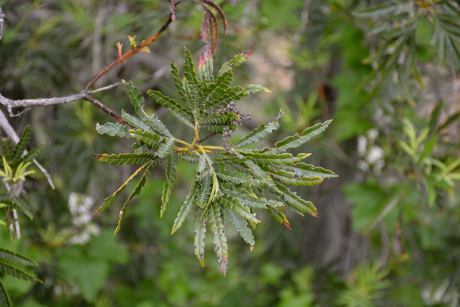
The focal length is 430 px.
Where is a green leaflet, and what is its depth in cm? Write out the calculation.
Location: (218, 235)
Edges: (212, 203), (224, 274)
Span in the image = sqrt((224 - 212)^2 + (274 - 203)^2) = 72 px
Actual span: about 5.6 cm
Distance from the camera = focal length * actual span / span in the image = 430 * 5.6 / 72 = 33.4 cm
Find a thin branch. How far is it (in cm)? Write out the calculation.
Location: (129, 54)
Edges: (84, 88), (178, 2)
Span in the image = sqrt((178 - 84)^2 + (88 - 2)^2) = 127 px
Actual span: about 11.5 cm
Distance from the camera = focal length * actual span / span in the image = 430 * 11.5 / 127 = 38.9 cm
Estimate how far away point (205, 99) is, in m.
0.349
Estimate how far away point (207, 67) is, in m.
0.344
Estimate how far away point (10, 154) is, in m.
0.398
